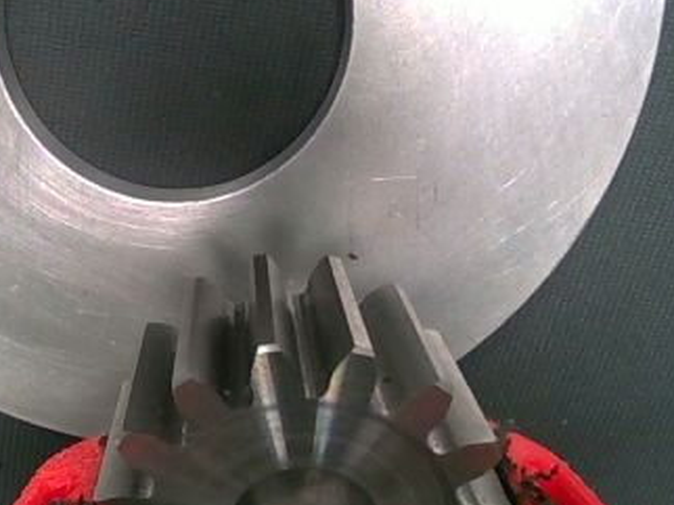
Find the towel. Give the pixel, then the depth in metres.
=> I can't find the towel in this picture.
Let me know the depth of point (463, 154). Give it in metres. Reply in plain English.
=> Close to 0.127 metres.
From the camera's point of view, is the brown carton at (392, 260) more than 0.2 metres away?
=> I don't see any brown carton in this image.
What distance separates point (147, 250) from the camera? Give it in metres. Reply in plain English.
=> About 0.125 metres from the camera.
